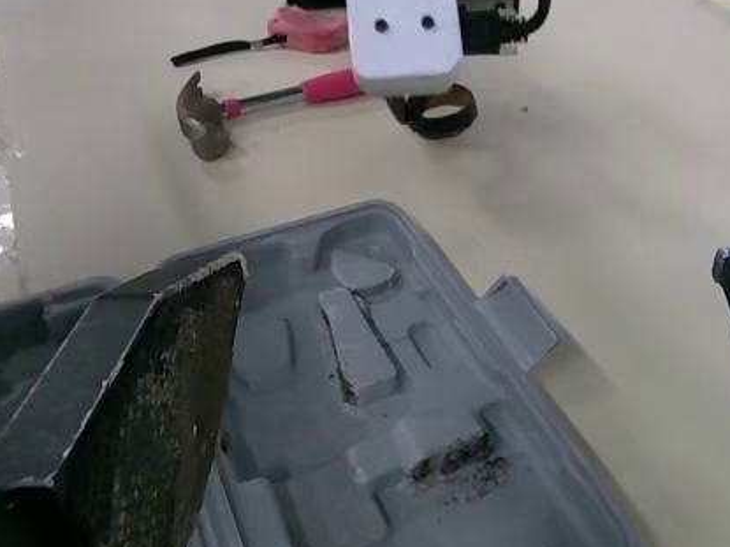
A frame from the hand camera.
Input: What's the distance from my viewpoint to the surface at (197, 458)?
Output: 3.3 inches
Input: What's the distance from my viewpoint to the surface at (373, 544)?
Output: 9.0 inches
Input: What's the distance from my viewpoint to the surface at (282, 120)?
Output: 16.2 inches
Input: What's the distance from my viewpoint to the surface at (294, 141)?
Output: 15.7 inches
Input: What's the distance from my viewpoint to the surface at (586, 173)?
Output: 14.8 inches
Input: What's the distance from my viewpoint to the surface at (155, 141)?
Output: 15.9 inches
